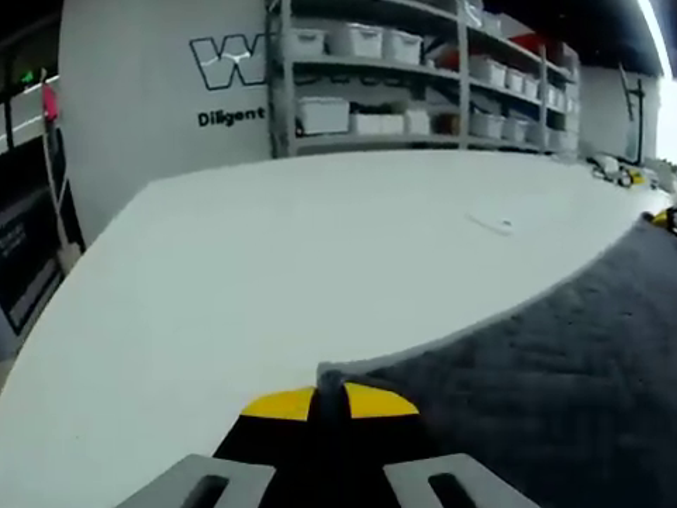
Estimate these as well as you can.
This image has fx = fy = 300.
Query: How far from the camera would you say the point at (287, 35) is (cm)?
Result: Approximately 141.0 cm
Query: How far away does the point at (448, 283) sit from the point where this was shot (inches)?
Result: Approximately 8.1 in
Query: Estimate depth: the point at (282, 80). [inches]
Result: Approximately 79.4 in
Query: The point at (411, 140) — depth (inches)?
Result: Approximately 86.0 in
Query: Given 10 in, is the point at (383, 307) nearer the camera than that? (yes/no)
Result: Yes
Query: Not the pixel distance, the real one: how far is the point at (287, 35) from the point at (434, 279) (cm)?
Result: Approximately 180.8 cm
